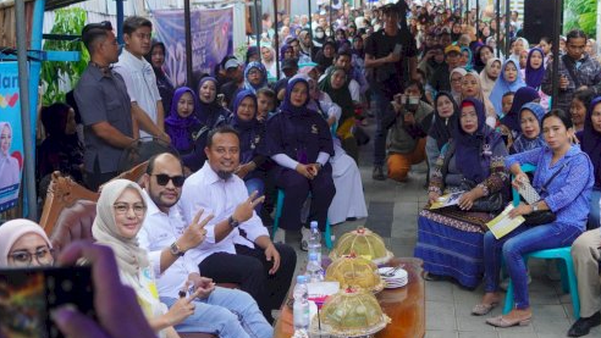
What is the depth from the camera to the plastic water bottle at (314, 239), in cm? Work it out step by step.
Opposite edges: (314, 221), (314, 261)
True size across the line of sight ≈ 21.9 cm
Size in pixels = 261 - 221 = 40 px
Focal length ≈ 810 px
Distance from the camera = focal length · true size / size in pixels = 810 · 21.9 / 40 = 443.5 cm
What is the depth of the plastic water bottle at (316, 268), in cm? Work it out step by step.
Opposite edges: (315, 251), (315, 282)
True size across the line of sight ≈ 16.2 cm
Size in pixels = 282 - 251 = 31 px
Distance from the camera = focal length · true size / size in pixels = 810 · 16.2 / 31 = 423.3 cm
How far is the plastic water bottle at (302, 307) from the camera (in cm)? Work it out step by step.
Opposite edges: (301, 274), (302, 337)
True size across the line of sight ≈ 30.6 cm
Size in pixels = √((302 - 301)² + (337 - 274)²) = 63 px
Distance from the camera = focal length · true size / size in pixels = 810 · 30.6 / 63 = 393.4 cm
